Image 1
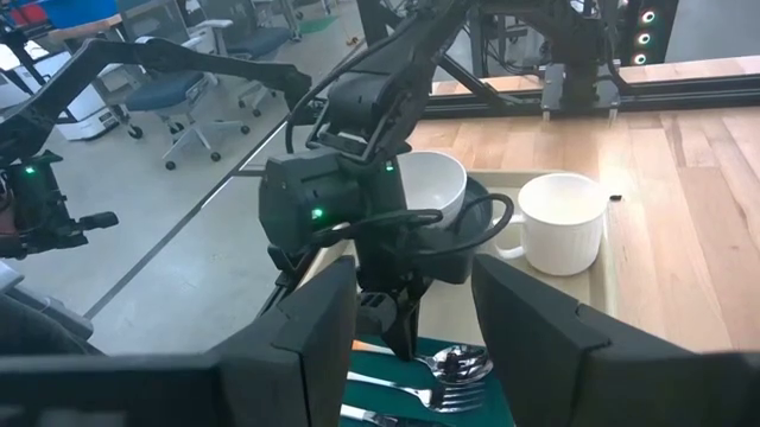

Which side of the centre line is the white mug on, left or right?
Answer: Right.
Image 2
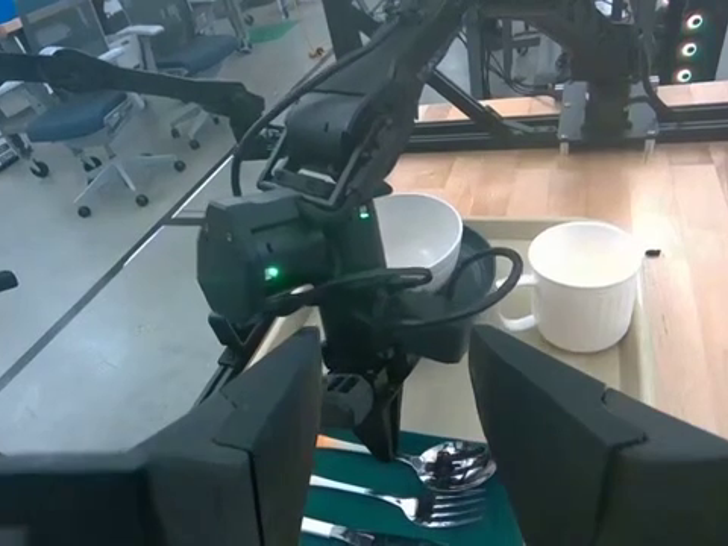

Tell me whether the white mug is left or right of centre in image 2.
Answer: Right.
